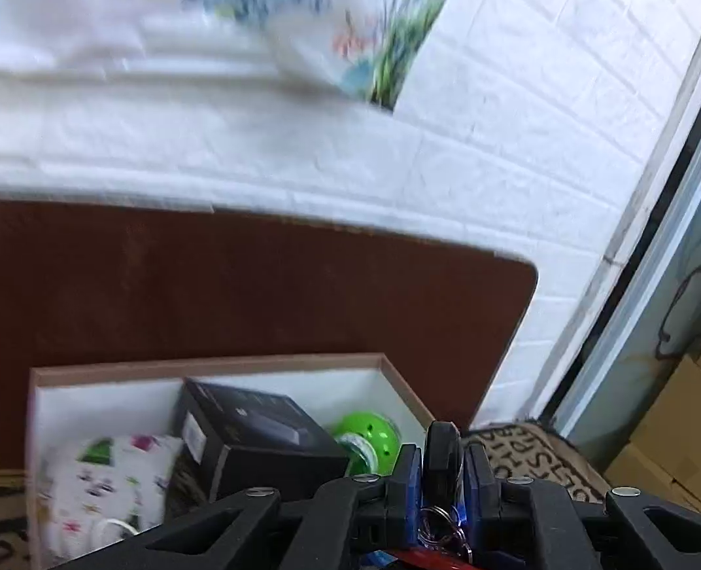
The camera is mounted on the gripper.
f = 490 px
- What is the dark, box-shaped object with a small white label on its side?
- A black product box.
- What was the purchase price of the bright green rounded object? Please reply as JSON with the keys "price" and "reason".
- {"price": null, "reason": "The price cannot be determined from the photo."}
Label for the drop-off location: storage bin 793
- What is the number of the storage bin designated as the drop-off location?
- The designated drop-off location is storage bin 793.
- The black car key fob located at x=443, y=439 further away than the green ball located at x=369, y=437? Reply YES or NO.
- NO.
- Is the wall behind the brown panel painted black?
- No, the wall is white.
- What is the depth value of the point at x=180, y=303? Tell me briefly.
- Depth: 333 mm.
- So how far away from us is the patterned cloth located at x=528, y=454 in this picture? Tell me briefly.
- Estimated at 553 mm.
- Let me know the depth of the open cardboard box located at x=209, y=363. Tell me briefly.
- About 355 mm.
